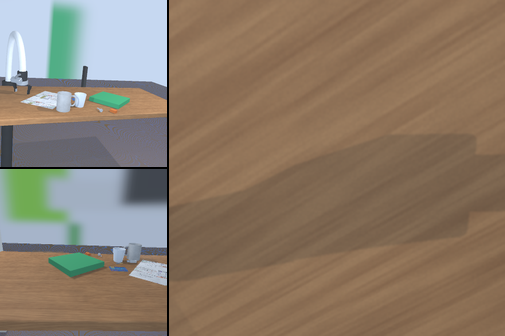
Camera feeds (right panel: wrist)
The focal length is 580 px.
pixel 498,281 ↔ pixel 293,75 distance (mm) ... 69
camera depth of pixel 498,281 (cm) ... 14
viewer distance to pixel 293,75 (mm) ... 107
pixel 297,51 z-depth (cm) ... 10
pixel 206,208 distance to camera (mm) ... 119
